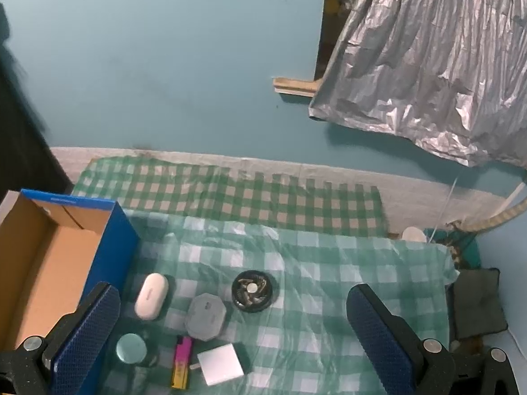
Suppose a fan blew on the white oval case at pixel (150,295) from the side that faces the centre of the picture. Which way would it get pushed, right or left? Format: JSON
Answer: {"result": "left"}
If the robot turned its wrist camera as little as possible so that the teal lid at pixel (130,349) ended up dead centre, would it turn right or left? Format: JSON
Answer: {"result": "left"}
